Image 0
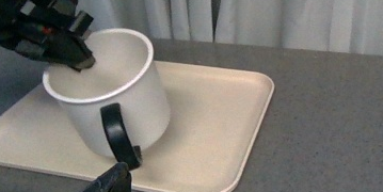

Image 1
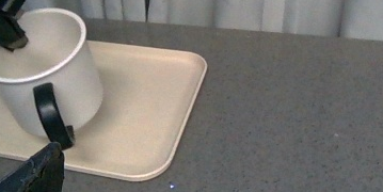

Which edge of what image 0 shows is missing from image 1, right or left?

left

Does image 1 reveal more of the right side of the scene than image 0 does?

yes

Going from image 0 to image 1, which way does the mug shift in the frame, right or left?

left

